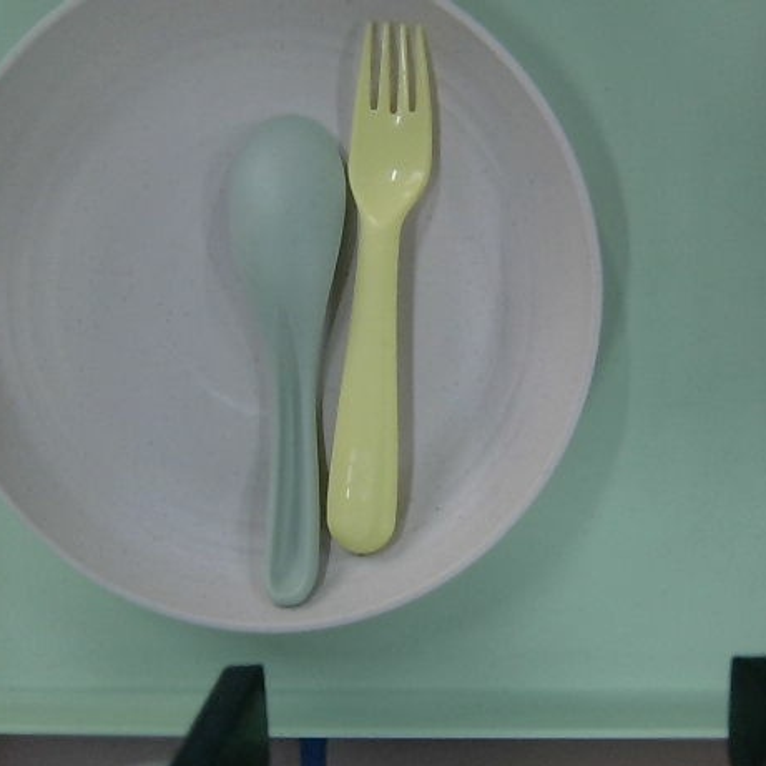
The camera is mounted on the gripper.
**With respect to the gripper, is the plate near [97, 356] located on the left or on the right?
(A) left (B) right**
(A)

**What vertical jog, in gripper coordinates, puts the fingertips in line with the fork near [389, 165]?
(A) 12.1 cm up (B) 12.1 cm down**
(A)

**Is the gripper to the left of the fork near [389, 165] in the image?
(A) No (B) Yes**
(A)

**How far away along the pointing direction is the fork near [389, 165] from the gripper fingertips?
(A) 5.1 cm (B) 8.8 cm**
(B)

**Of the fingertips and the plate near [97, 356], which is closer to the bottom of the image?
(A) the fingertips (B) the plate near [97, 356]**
(A)

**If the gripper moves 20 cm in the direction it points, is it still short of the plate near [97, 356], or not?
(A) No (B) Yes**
(A)

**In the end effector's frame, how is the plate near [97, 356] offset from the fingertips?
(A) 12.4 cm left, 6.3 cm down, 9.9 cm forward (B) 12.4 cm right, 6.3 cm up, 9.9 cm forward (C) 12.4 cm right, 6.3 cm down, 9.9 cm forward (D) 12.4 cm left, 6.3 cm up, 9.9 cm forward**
(D)

